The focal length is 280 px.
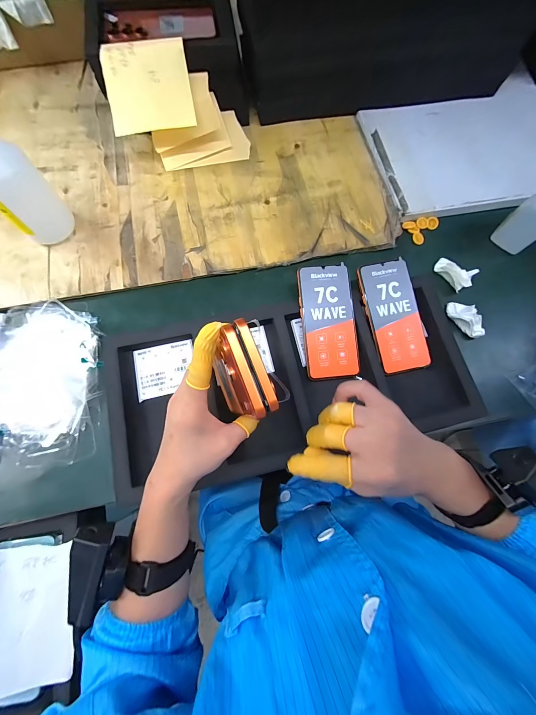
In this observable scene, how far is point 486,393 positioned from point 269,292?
0.36 metres

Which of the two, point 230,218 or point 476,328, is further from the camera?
point 230,218

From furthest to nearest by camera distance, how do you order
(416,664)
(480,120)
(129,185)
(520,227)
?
(480,120), (129,185), (520,227), (416,664)

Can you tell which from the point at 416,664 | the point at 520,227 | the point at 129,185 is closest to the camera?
the point at 416,664

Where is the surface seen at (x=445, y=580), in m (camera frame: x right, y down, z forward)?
(0.127, 0.159, 0.201)

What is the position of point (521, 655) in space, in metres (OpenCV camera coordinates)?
(0.142, 0.166, 0.158)

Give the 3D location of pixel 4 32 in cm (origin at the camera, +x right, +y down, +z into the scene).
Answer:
(-46.7, -57.7, 50.1)

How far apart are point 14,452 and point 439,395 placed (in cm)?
58.2

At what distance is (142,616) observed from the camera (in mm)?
246

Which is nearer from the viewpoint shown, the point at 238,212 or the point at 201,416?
the point at 201,416

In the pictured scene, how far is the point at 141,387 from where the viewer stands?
0.39 m

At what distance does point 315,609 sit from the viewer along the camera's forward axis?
19.6cm

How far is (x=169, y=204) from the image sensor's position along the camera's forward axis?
0.48 m

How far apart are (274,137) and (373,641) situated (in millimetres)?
683

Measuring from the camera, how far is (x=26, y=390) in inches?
14.31

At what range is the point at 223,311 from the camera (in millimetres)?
431

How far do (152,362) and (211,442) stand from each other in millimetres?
202

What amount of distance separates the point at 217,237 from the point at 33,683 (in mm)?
636

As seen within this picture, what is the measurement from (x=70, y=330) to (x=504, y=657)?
0.52 m

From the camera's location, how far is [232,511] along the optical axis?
1.645ft

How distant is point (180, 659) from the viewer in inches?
9.82

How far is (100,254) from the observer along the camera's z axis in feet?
1.46

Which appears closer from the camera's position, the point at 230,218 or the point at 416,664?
the point at 416,664
